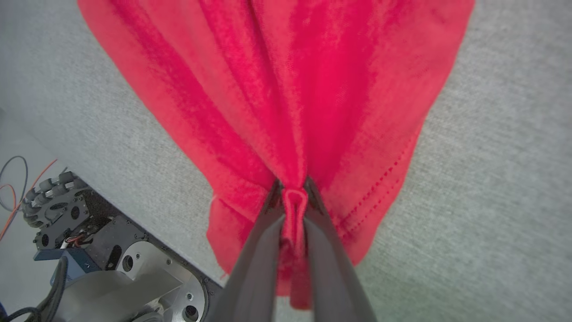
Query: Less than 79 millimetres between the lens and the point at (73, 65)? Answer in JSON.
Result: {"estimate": false}
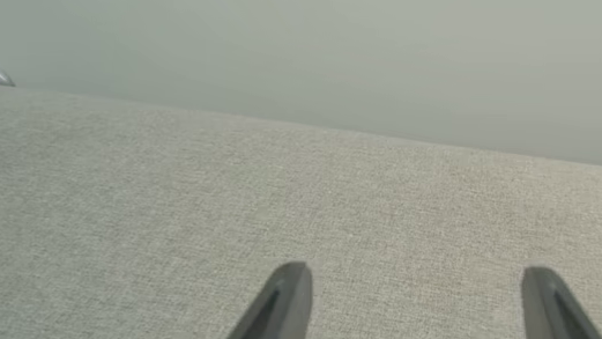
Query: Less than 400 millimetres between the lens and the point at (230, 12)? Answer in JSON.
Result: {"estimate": false}
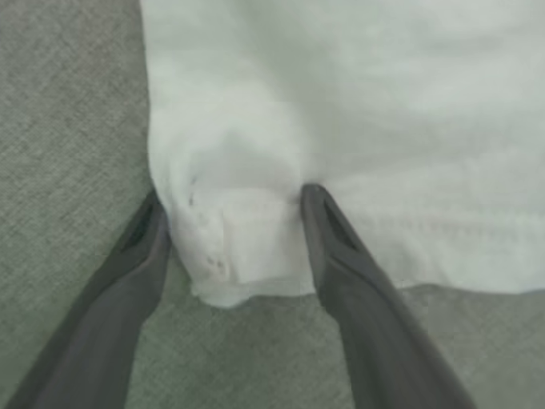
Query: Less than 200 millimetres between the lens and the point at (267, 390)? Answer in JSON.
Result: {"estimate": true}
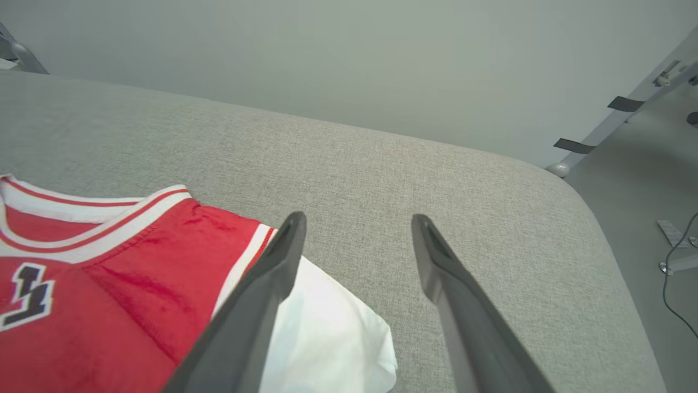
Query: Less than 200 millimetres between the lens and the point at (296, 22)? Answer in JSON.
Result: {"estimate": false}
